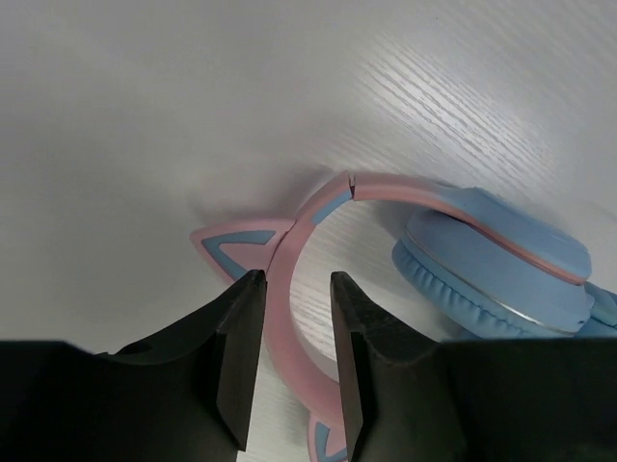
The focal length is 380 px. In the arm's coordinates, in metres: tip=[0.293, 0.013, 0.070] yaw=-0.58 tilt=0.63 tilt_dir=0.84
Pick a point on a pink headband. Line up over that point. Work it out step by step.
Pink headband: at (275, 255)
Where the gripper would land: (290, 248)
Error right in the image ≈ -0.007 m
Error up in the image ≈ -0.004 m
Image right, in the arm's axes = (cos(yaw), sin(yaw)) = (cos(-0.58), sin(-0.58)) = (0.836, -0.548)
Image up, in the arm's axes = (-sin(yaw), cos(yaw)) = (0.548, 0.836)
Move = error right × image right + error up × image up = -0.007 × (0.836, -0.548) + (-0.004) × (0.548, 0.836) = (-0.008, 0.000) m
Target = tip + move = (0.293, 0.013) + (-0.008, 0.000) = (0.285, 0.013) m
Length of the move = √((-0.008)² + 0.000²) = 0.008 m
Already lined up (within 0.02 m)? 0.008 < 0.02, so yes
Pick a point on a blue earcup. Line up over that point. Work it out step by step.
Blue earcup: at (496, 294)
Where the gripper would land: (290, 248)
Error right in the image ≈ 0.081 m
Error up in the image ≈ -0.008 m
Image right, in the arm's axes = (cos(yaw), sin(yaw)) = (cos(-0.58), sin(-0.58)) = (0.836, -0.548)
Image up, in the arm's axes = (-sin(yaw), cos(yaw)) = (0.548, 0.836)
Move = error right × image right + error up × image up = 0.081 × (0.836, -0.548) + (-0.008) × (0.548, 0.836) = (0.063, -0.051) m
Target = tip + move = (0.293, 0.013) + (0.063, -0.051) = (0.356, -0.038) m
Length of the move = √(0.063² + (-0.051)²) = 0.081 m
Already lined up (within 0.02 m)? 0.081 ≥ 0.02, so no
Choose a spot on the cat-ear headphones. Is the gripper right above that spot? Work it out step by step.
Cat-ear headphones: at (502, 271)
Where the gripper would land: (290, 248)
Error right in the image ≈ 0.084 m
Error up in the image ≈ 0.000 m
Image right, in the arm's axes = (cos(yaw), sin(yaw)) = (cos(-0.58), sin(-0.58)) = (0.836, -0.548)
Image up, in the arm's axes = (-sin(yaw), cos(yaw)) = (0.548, 0.836)
Move = error right × image right + error up × image up = 0.084 × (0.836, -0.548) + 0.000 × (0.548, 0.836) = (0.070, -0.046) m
Target = tip + move = (0.293, 0.013) + (0.070, -0.046) = (0.363, -0.033) m
Length of the move = √(0.070² + (-0.046)²) = 0.084 m
Lined up (within 0.02 m)? 0.084 ≥ 0.02, so no
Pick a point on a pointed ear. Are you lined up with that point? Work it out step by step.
Pointed ear: at (236, 247)
Where the gripper would land: (290, 248)
Error right in the image ≈ -0.026 m
Error up in the image ≈ 0.001 m
Image right, in the arm's axes = (cos(yaw), sin(yaw)) = (cos(-0.58), sin(-0.58)) = (0.836, -0.548)
Image up, in the arm's axes = (-sin(yaw), cos(yaw)) = (0.548, 0.836)
Move = error right × image right + error up × image up = -0.026 × (0.836, -0.548) + 0.001 × (0.548, 0.836) = (-0.021, 0.015) m
Target = tip + move = (0.293, 0.013) + (-0.021, 0.015) = (0.272, 0.028) m
Length of the move = √((-0.021)² + 0.015²) = 0.026 m
Lined up (within 0.02 m)? 0.026 ≥ 0.02, so no
